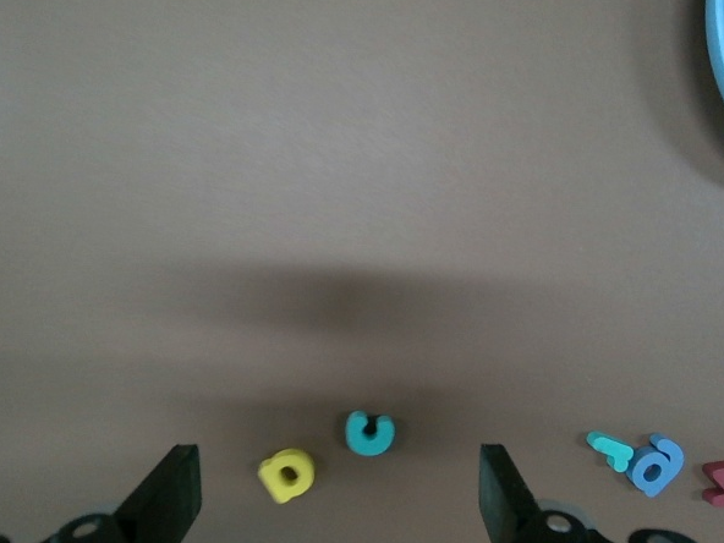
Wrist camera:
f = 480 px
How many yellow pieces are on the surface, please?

There is one yellow piece.

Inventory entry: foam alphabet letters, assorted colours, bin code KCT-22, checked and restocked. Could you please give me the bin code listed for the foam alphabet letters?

Bin code KCT-22

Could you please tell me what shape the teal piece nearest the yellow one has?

It is shaped like a letter U.

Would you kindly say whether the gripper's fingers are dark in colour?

Yes, the gripper's fingers are black.

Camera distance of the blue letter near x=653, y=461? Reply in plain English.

Its depth is about 26.3 cm.

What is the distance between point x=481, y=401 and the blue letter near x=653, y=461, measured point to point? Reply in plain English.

I get 10.5 cm.

